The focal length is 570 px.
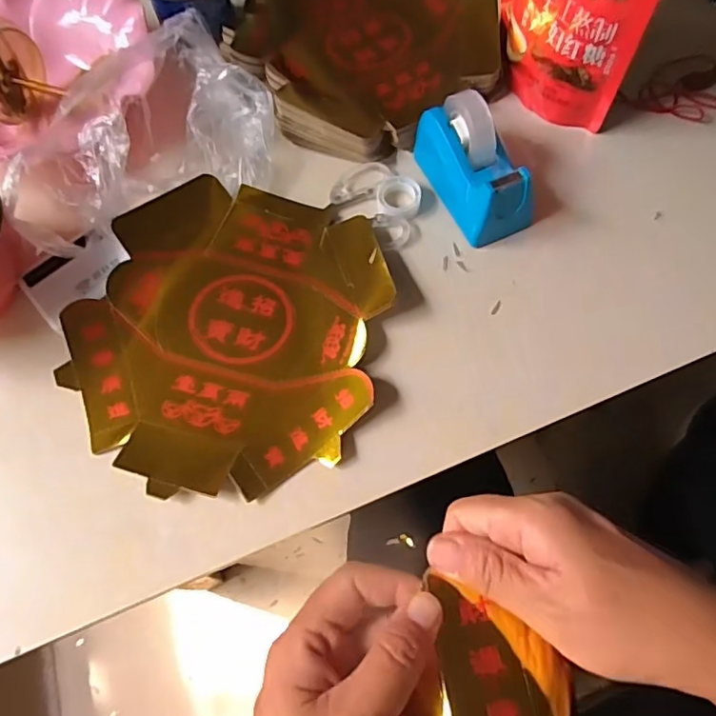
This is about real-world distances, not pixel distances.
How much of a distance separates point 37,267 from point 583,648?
1.452 feet

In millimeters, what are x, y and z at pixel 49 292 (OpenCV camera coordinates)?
(-236, -50, 441)

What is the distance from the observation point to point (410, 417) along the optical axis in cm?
39.9

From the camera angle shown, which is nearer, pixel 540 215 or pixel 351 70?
pixel 540 215

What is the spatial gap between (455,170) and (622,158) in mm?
163

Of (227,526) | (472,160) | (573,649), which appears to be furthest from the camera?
(472,160)

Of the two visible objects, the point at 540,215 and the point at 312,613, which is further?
the point at 540,215

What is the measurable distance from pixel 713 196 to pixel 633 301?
0.126 meters

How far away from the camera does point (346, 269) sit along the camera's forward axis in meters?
0.435

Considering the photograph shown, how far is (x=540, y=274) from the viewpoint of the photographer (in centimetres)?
43.5

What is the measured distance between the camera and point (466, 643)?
252 millimetres

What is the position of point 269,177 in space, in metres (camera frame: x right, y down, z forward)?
(-0.075, -0.154, 0.484)

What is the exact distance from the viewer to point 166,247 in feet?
1.469

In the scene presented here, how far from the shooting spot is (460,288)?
436 mm

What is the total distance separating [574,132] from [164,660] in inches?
33.80

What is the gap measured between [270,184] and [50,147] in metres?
0.166

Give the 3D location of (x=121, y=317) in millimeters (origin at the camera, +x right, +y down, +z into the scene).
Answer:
(-176, -30, 427)

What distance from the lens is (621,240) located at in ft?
1.455

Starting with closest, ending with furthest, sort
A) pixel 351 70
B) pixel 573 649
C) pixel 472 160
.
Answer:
pixel 573 649, pixel 472 160, pixel 351 70

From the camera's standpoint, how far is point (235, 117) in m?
0.485

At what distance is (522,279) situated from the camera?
1.428ft

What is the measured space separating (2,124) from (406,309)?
405mm

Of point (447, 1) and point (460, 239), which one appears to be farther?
point (447, 1)
